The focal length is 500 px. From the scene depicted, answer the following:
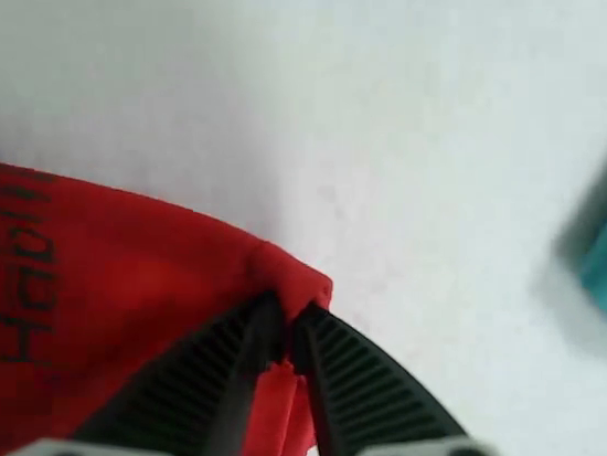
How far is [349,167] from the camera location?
0.148m

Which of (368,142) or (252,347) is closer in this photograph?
(252,347)

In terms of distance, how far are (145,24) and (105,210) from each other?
0.169 ft

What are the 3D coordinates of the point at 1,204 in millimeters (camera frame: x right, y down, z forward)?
(-83, -6, 139)

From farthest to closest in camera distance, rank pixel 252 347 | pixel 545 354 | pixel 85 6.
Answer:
pixel 545 354
pixel 85 6
pixel 252 347

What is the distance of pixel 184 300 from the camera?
14.5cm

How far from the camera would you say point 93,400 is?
0.151 m

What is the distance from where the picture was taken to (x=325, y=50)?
0.138 meters

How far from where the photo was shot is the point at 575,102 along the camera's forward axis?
0.462 feet

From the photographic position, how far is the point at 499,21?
5.31 inches

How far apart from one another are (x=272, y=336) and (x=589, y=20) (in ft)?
0.391

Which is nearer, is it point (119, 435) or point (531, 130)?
point (119, 435)

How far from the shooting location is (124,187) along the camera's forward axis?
5.99 inches

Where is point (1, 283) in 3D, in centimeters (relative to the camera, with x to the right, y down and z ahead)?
(-8.7, 1.6, 14.5)

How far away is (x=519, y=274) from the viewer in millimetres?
158

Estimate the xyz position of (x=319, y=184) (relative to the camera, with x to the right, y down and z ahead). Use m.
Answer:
(0.005, -0.013, 0.150)

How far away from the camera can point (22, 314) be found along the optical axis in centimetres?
14.7

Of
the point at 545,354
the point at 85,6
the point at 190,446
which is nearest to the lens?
the point at 190,446

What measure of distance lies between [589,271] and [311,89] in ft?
0.318

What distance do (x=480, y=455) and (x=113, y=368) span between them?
112 millimetres

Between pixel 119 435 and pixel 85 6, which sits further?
pixel 85 6

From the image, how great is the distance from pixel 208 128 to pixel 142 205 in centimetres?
2.9
